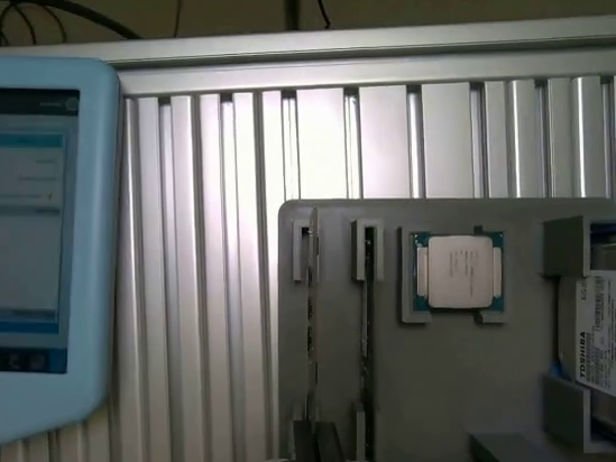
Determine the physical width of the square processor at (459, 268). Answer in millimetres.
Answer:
Roughly 50 millimetres.
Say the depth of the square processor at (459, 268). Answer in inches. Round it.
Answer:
Roughly 10 inches.
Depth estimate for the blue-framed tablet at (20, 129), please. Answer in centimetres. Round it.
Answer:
Roughly 25 centimetres.
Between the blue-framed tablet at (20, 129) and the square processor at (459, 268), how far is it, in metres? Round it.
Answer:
Roughly 0.27 metres.
